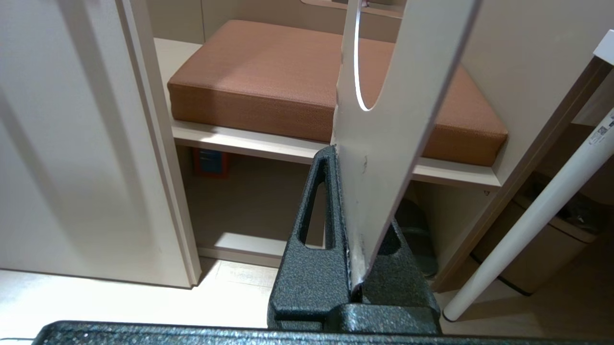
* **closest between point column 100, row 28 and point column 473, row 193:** Point column 100, row 28
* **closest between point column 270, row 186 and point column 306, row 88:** Point column 306, row 88
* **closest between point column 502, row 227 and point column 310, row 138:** Point column 310, row 138
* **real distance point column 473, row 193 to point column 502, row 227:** 0.215 meters
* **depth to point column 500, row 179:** 0.623 meters
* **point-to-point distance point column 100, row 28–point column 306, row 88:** 0.353 meters
